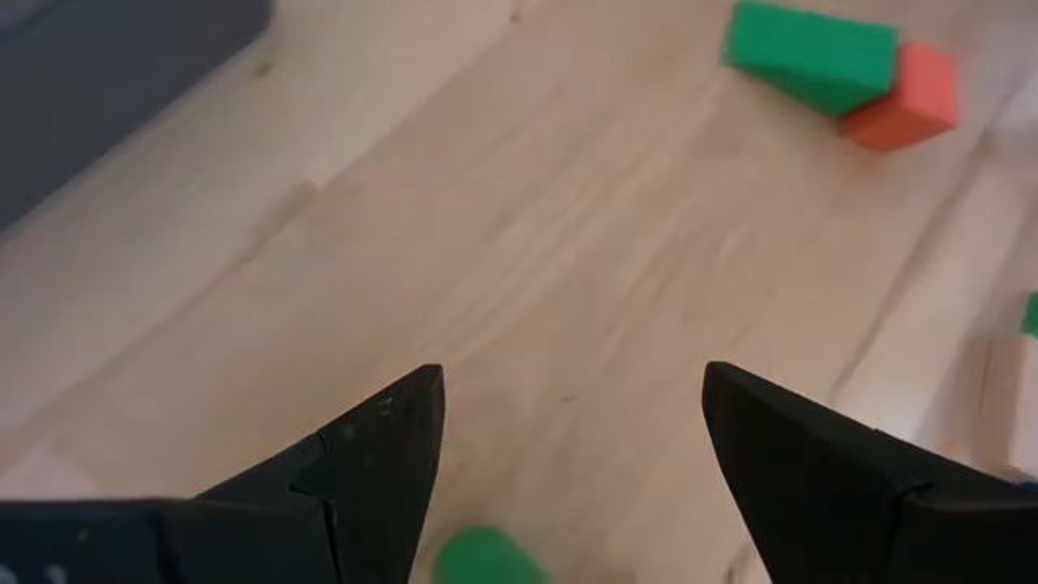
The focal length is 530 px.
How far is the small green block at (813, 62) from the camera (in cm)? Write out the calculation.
Real size ≈ 6.5 cm
Edges: (727, 47), (893, 77)
Apparent size = √((893 − 727)² + (77 − 47)²) = 169 px
Depth = focal length × real size / apparent size = 530 × 6.5 / 169 = 20.4 cm
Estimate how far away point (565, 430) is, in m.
0.172
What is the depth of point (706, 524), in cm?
18.6
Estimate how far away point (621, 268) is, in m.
0.185
